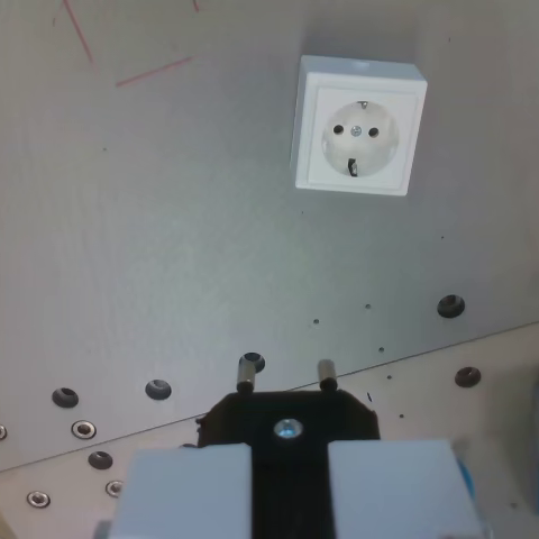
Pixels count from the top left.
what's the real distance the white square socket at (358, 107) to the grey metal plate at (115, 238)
176 mm
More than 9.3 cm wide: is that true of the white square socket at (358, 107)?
No
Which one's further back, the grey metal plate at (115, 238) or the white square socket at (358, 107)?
The grey metal plate
